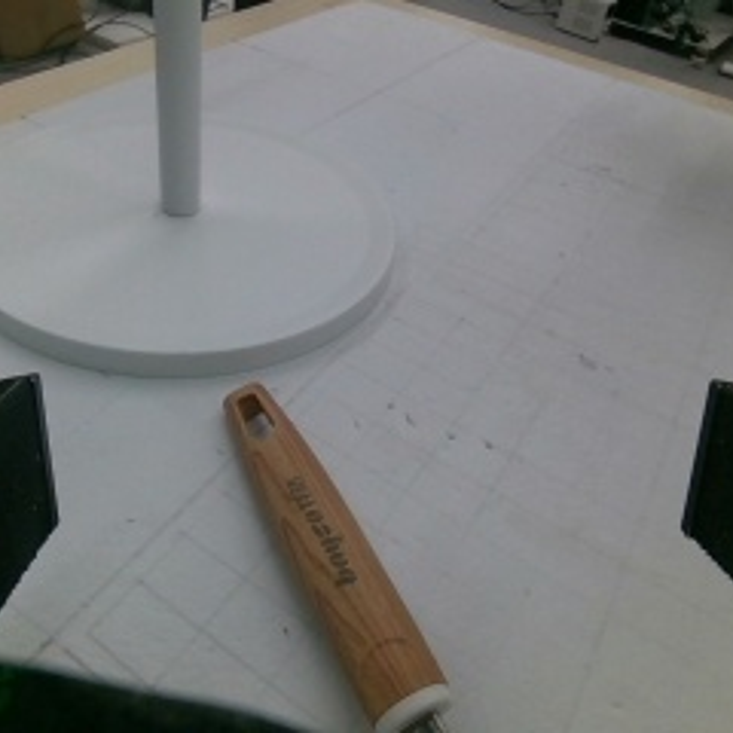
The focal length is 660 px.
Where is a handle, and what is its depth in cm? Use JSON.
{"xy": [395, 673], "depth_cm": 15.8}
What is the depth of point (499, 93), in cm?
50.1
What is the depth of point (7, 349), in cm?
25.3
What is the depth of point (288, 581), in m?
0.196
